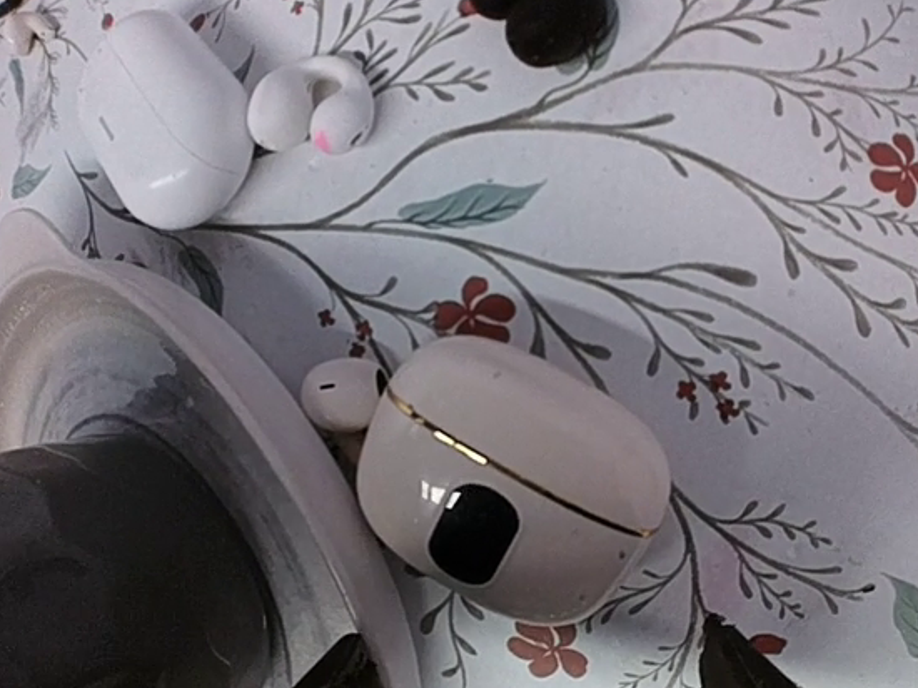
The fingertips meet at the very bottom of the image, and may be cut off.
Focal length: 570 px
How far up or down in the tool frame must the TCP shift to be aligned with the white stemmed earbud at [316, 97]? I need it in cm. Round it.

The gripper should go 9 centimetres up.

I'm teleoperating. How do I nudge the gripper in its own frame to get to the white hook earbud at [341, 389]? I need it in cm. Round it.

It's 4 centimetres left, 4 centimetres up and 3 centimetres forward in the gripper's frame.

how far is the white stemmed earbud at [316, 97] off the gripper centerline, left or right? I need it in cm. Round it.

5 centimetres left.

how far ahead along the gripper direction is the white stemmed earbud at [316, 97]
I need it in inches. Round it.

Close to 2 inches.

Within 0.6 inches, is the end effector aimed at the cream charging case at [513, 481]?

No.

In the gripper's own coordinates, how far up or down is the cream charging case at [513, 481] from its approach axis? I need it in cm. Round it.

Move 3 centimetres up.

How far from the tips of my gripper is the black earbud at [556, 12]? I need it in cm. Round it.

12 centimetres, roughly.

